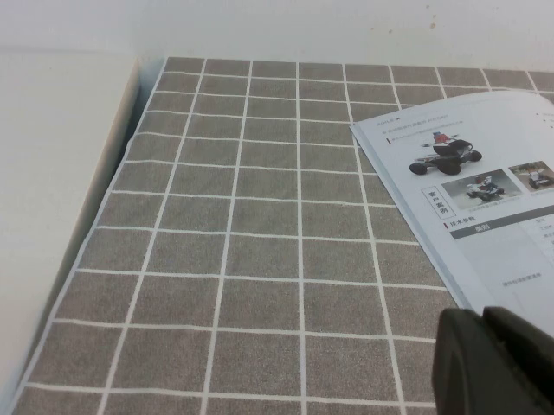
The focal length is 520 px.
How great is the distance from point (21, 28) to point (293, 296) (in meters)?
0.455

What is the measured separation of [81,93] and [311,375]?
37.6cm

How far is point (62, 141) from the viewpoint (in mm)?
450

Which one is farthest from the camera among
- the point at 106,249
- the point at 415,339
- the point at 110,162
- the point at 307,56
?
the point at 307,56

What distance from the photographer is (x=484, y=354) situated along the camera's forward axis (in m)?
0.089

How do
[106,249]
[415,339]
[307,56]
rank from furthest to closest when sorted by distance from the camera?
[307,56] > [106,249] > [415,339]

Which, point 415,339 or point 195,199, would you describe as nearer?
point 415,339

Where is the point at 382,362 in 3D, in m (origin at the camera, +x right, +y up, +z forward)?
(0.060, -0.082, 0.290)

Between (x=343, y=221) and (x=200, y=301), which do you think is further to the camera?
(x=343, y=221)

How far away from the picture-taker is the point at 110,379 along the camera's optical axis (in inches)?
10.79

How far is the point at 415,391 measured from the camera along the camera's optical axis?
0.278 meters

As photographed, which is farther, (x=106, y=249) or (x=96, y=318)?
(x=106, y=249)

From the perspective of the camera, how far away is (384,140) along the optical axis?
0.468 m

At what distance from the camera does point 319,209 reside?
393 mm

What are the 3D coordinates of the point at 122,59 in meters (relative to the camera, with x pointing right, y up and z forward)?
(-0.168, 0.172, 0.583)

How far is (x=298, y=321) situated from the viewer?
0.309 meters

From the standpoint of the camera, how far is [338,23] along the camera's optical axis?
0.571 meters

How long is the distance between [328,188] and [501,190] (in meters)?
0.129

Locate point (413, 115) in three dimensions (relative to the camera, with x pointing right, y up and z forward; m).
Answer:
(0.130, 0.093, 0.490)

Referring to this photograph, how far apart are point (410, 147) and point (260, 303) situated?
0.712ft

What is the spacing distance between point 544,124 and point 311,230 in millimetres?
248

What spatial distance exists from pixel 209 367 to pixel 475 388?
22.1 centimetres

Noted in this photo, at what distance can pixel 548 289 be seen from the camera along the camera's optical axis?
0.328 m
